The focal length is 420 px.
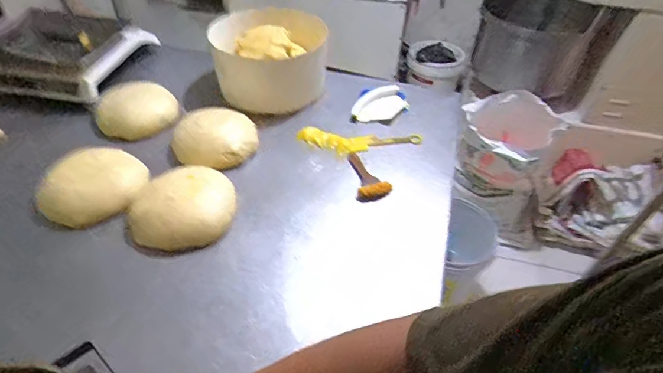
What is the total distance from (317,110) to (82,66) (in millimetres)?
566

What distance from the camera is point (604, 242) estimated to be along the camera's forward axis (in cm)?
168.9

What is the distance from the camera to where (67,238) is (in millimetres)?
741

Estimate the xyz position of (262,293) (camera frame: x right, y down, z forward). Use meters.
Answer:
(-0.113, 0.173, 0.678)

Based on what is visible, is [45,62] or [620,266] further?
[45,62]

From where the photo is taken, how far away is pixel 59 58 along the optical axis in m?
1.045

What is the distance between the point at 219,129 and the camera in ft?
2.868

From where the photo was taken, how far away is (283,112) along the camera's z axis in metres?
1.041

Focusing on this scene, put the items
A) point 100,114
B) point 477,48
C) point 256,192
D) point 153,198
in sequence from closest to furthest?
point 153,198 → point 256,192 → point 100,114 → point 477,48

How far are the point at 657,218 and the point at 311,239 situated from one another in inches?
54.51

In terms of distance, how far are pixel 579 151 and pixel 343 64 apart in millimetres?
1507

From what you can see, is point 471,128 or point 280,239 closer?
point 280,239

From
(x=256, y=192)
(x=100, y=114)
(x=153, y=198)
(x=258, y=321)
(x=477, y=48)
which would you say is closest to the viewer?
(x=258, y=321)

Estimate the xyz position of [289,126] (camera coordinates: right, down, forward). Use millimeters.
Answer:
(-99, -144, 993)

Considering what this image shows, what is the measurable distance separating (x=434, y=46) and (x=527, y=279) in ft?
4.287

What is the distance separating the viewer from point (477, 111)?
62.76 inches

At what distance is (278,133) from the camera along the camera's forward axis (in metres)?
0.958

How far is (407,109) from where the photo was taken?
1045 millimetres

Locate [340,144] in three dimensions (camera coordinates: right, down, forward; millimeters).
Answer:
(20, -93, 917)

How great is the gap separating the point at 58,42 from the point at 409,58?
6.010 feet

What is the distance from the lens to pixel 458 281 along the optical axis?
4.521ft

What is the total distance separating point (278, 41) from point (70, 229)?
0.602 meters
